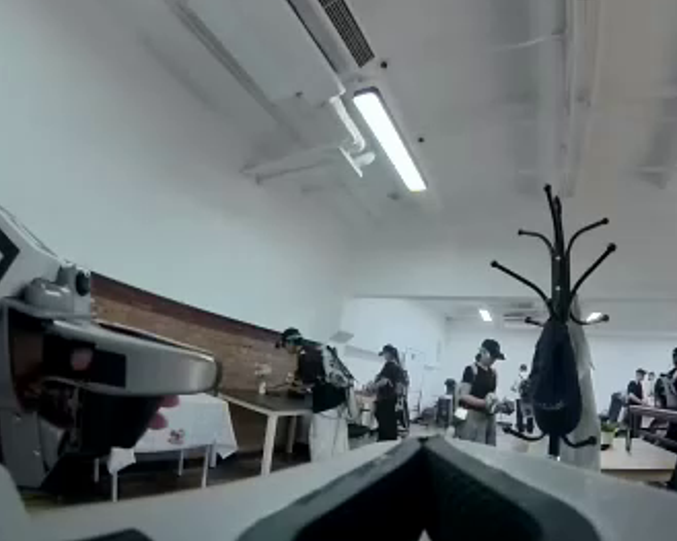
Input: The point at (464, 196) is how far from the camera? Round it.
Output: 3.62 m.
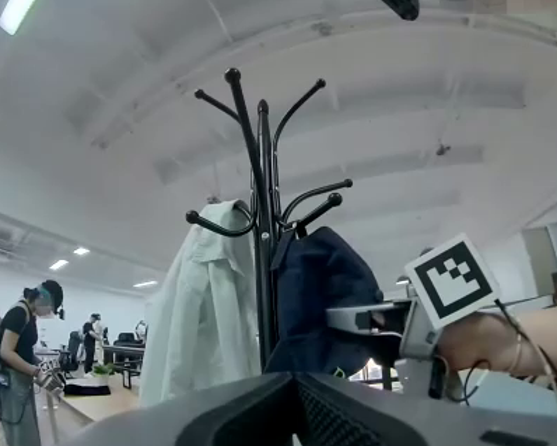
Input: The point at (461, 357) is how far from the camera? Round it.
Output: 0.13 m.
